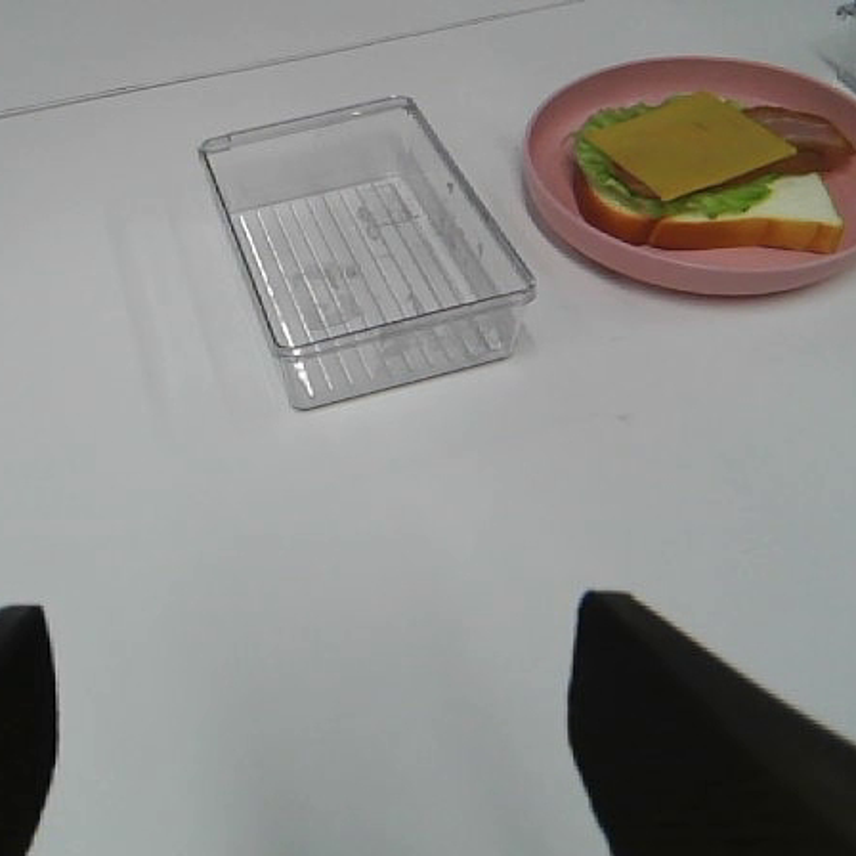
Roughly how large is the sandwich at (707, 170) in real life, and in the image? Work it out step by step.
Physical size ≈ 13.5 cm
Endpoints: (576, 166), (823, 175)
Apparent size = √((823 - 576)² + (175 - 166)²) = 247 px
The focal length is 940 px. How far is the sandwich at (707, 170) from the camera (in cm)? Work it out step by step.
Distance = focal length · physical size / apparent size = 940 · 13.5 / 247 = 51.4 cm
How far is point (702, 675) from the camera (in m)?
0.094
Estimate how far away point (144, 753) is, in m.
0.366
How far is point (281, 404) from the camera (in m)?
0.482
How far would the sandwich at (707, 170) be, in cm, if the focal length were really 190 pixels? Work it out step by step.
Distance = focal length · physical size / apparent size = 190 · 13.5 / 247 = 10.4 cm
